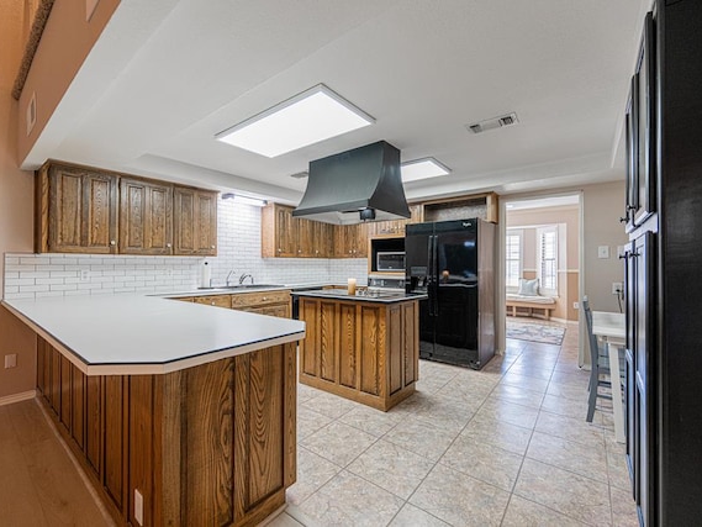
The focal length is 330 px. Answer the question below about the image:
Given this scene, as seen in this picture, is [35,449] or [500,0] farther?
[35,449]

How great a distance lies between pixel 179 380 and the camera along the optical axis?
49.4 inches

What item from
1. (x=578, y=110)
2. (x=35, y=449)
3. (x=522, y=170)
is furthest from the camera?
(x=522, y=170)

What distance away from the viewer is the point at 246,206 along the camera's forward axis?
504 centimetres

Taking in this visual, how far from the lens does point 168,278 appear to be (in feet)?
13.2

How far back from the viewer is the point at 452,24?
1.63 metres

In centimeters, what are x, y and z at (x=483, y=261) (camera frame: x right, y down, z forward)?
(164, -3, 425)

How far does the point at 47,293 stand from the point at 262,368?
2.93m

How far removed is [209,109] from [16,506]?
2.35 m

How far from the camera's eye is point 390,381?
9.49ft

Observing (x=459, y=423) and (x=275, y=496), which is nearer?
(x=275, y=496)

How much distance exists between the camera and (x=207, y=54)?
4.89 feet

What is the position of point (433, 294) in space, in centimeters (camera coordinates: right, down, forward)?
(105, 40, 434)

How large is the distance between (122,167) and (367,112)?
250cm

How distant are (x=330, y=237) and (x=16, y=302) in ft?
13.9

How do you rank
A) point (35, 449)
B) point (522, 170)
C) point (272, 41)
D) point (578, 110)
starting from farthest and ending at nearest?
point (522, 170), point (578, 110), point (35, 449), point (272, 41)

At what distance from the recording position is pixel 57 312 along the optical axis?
84.2 inches

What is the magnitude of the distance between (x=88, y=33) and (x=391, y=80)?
156cm

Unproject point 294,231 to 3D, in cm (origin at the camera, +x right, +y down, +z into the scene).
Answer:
(-94, -52, 540)

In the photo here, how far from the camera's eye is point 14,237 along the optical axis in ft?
9.44

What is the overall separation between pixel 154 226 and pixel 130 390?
2794 millimetres

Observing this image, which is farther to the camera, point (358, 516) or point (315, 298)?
point (315, 298)

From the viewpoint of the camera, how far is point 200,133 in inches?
114
